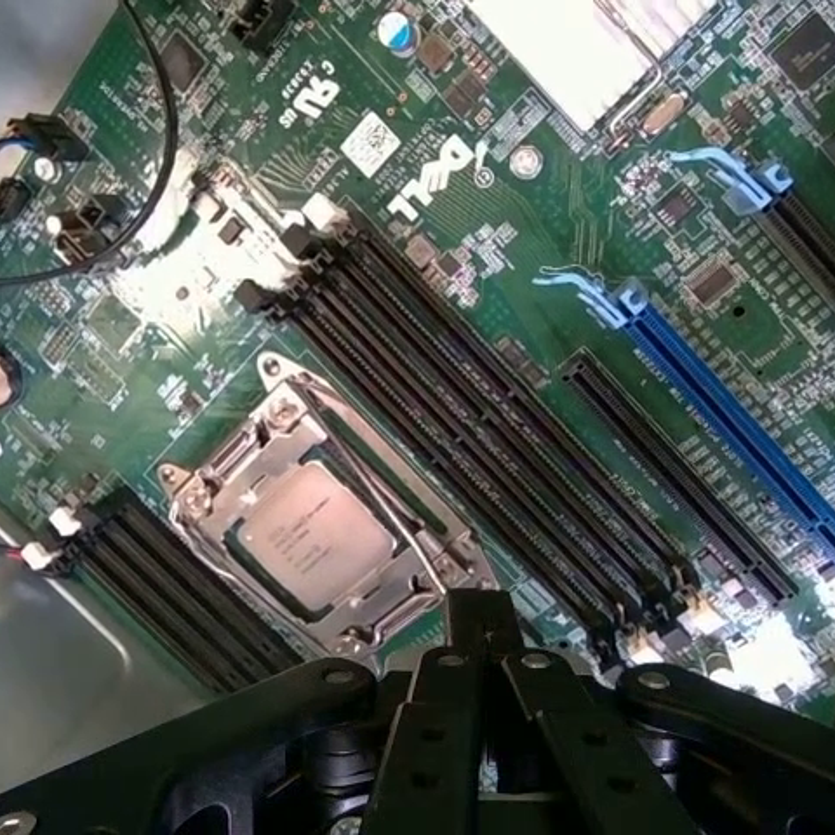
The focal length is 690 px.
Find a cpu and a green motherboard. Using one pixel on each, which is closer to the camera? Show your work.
Cpu: at (315, 538), depth ≈ 21.7 cm
Green motherboard: at (444, 193), depth ≈ 18.4 cm
Compare the depths: 18.4 < 21.7
Answer: green motherboard
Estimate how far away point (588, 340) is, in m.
0.188
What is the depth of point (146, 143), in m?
0.196
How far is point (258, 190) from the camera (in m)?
0.194
